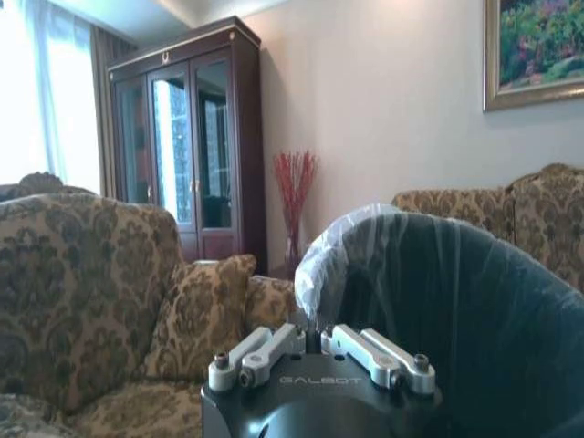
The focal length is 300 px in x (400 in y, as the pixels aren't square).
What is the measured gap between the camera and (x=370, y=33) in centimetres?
233.1

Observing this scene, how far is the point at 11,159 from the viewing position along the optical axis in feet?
7.88

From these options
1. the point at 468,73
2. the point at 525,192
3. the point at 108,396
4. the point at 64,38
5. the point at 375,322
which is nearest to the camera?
the point at 375,322

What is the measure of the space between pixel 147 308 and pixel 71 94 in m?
2.46

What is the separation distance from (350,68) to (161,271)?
1.86 m

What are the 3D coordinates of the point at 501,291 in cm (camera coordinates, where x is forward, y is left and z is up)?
(22.8, -15.9, -4.1)

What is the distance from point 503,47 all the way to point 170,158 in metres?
2.68

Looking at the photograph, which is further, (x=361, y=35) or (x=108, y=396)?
(x=361, y=35)

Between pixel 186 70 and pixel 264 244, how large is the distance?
1.31 m

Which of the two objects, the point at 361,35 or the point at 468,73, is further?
the point at 361,35

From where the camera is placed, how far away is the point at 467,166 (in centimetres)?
211.0

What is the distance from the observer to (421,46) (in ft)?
7.19

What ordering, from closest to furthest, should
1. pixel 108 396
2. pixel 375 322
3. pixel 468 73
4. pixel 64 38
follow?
pixel 375 322 → pixel 108 396 → pixel 468 73 → pixel 64 38

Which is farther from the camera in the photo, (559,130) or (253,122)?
(253,122)

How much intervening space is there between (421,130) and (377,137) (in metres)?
0.32

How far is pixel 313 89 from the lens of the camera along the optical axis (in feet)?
8.32

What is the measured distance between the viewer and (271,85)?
2.69m

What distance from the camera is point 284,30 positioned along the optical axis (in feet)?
8.59

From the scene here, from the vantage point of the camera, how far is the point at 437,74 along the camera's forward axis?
216.0 centimetres

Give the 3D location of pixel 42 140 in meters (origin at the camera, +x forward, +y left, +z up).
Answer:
(2.579, 2.227, 0.522)

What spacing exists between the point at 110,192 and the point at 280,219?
1.74 meters

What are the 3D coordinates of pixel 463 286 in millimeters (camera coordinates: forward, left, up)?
(235, -133, -40)

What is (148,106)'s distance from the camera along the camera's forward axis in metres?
2.74
